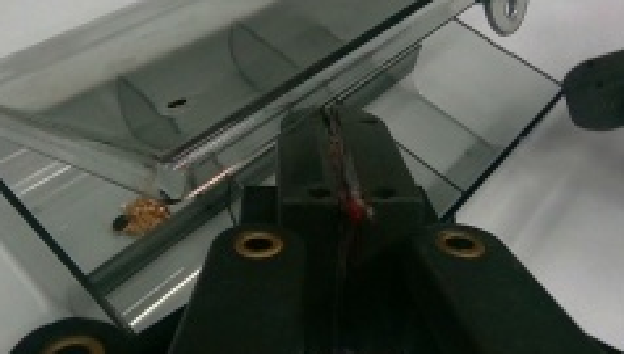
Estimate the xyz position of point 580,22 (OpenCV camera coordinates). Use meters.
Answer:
(0.163, -0.095, 0.352)

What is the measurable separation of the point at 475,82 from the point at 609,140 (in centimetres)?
8.6

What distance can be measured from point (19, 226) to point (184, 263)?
5.6 centimetres

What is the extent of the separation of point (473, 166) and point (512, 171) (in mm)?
20

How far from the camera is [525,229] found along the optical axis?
0.779 ft

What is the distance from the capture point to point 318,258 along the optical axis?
81 millimetres

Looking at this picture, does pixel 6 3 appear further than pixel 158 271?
Yes

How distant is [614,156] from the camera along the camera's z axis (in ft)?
0.916

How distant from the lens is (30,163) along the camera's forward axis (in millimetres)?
199

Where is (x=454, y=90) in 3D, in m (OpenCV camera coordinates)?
(0.063, -0.039, 0.257)

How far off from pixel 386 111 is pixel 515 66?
5.7 centimetres

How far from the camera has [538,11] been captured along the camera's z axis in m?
0.351

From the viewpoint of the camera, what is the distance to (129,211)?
7.76 inches

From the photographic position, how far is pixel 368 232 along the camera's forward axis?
0.079 metres

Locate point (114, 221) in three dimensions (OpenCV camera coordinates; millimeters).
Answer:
(-69, 15, 194)

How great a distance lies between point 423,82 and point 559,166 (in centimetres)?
7.2

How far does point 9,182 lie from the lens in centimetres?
19.2

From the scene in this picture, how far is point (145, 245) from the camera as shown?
0.180 meters

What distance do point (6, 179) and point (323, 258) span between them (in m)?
0.156
